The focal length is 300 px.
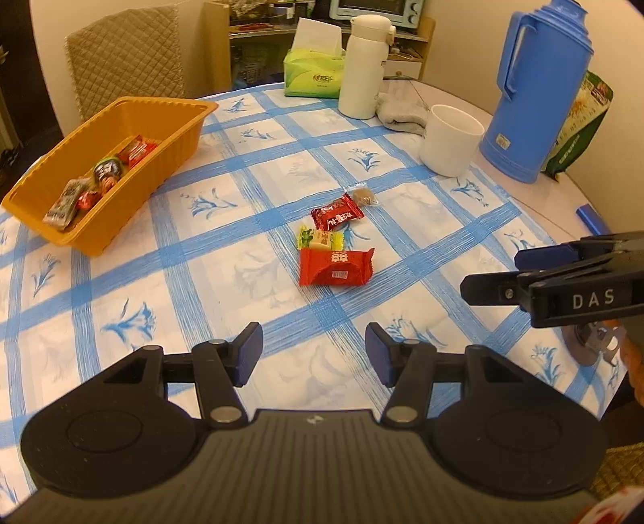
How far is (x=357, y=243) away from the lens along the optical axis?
1.006 feet

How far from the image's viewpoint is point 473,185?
0.40 m

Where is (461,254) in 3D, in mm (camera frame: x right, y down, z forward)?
(165, 0, 311)

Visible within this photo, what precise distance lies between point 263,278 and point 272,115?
320 millimetres

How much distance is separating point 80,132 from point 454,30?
1333 mm

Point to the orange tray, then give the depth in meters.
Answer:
[176, 133], 0.301 meters

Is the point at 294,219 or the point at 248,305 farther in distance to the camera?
the point at 294,219

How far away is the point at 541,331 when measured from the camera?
0.25 m

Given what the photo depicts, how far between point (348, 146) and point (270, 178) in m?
0.14

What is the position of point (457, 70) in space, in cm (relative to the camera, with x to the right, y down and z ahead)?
(60.9, -78.4, 99.6)

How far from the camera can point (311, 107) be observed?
0.49m

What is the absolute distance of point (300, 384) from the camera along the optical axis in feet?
0.71

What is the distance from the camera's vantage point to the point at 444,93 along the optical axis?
653mm

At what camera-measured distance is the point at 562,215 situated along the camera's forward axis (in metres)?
0.39

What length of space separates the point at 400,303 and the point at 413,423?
219mm

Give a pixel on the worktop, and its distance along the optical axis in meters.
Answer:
(120, 290), 0.247 meters

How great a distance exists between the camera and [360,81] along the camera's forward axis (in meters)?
0.43

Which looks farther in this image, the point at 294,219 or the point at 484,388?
the point at 294,219

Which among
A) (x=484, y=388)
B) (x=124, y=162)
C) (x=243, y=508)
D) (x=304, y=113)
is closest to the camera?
(x=243, y=508)

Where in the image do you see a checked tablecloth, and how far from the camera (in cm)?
(250,193), 34.0 cm
